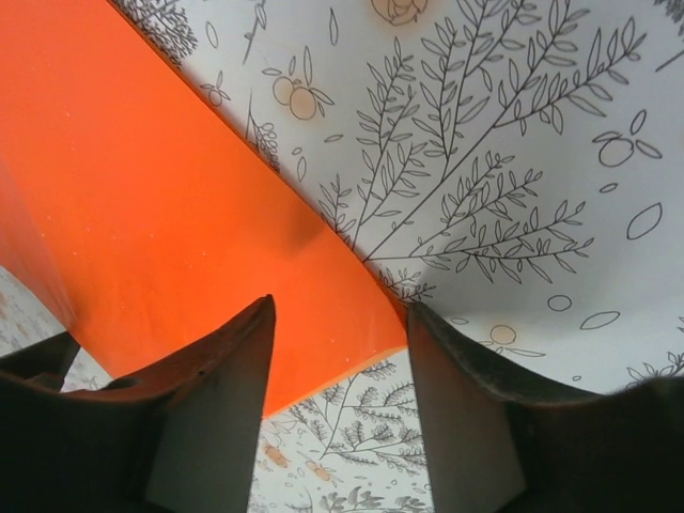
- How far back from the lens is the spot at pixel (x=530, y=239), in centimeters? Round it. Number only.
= 12
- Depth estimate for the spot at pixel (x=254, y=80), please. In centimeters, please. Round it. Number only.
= 13
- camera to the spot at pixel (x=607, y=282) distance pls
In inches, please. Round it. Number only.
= 4
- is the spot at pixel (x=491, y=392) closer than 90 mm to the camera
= yes
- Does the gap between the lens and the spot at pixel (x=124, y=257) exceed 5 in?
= yes
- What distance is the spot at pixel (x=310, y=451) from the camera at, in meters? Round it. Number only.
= 0.25
